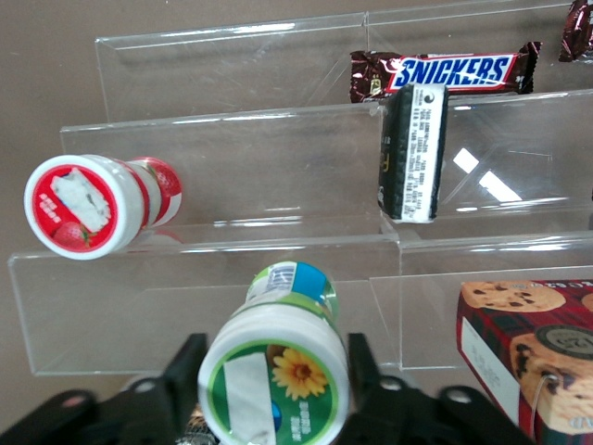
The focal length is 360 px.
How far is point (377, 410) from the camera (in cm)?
9.0
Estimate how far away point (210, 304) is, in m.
0.209
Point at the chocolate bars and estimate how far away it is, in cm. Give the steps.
Position in the image: (445, 71)
Edges: (350, 77), (533, 67)
Apparent span = sqrt((533 - 350)**2 + (77 - 67)**2) = 183 px
Physical span ~ 13.9 cm
Distance = focal length * physical span / apparent span = 360 * 13.9 / 183 = 27.3 cm
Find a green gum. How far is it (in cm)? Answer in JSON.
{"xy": [277, 375], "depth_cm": 12.1}
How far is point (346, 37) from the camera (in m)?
0.317
